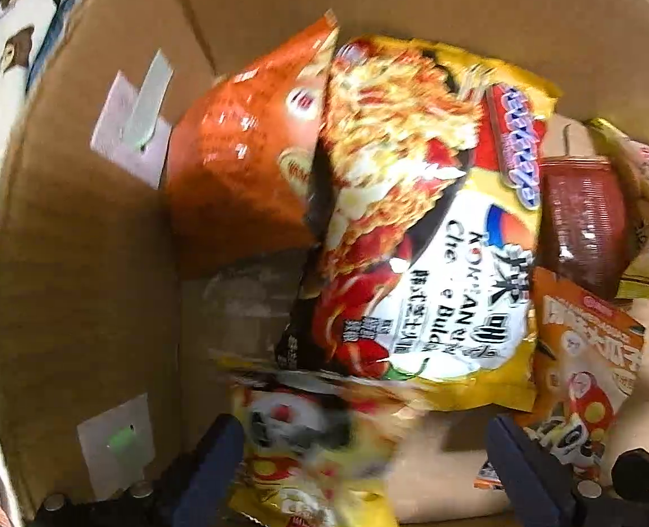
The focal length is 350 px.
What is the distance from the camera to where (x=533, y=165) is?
0.383 feet

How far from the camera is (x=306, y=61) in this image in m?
0.109

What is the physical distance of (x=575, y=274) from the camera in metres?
0.134

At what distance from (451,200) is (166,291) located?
0.118 meters

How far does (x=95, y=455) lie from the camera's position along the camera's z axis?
8.1cm

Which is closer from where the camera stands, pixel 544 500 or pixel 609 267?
pixel 544 500

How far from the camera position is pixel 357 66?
129mm

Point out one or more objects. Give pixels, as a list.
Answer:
- yellow panda-print bag (316,462)

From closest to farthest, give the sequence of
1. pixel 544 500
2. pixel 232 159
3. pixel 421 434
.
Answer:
pixel 544 500 → pixel 232 159 → pixel 421 434

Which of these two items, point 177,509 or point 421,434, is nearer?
point 177,509

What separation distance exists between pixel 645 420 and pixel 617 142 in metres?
0.173

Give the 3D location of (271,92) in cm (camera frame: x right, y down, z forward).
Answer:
(-1.9, -5.7, 10.5)

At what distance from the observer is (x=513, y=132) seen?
0.388 feet

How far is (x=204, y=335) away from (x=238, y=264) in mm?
35

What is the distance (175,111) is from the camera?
13.2 cm

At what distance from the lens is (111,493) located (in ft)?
0.271

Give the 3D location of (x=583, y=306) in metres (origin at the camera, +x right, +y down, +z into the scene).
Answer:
(0.112, 0.015, 0.120)

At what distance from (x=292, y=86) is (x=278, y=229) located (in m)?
0.050
